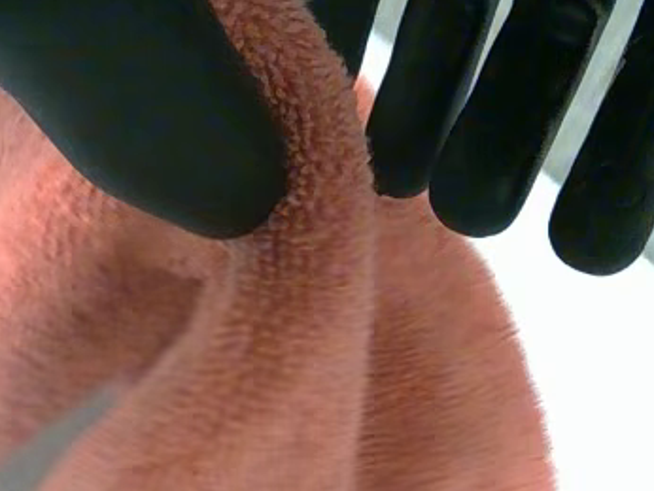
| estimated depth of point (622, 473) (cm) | 45.6 |
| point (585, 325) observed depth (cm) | 54.6 |
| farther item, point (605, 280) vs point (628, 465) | point (605, 280) |
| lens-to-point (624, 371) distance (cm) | 52.6 |
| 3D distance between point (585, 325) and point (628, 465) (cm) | 11.6 |
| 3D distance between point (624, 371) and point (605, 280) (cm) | 10.1 |
